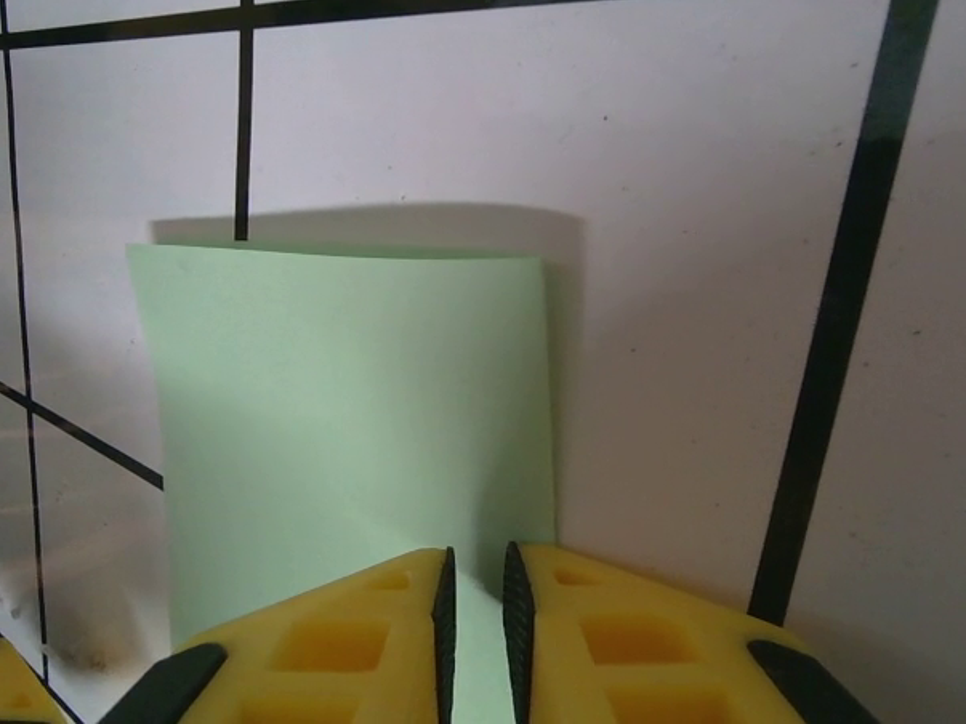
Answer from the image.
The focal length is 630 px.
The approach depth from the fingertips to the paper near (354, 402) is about 2.3 cm.
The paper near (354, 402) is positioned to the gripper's left.
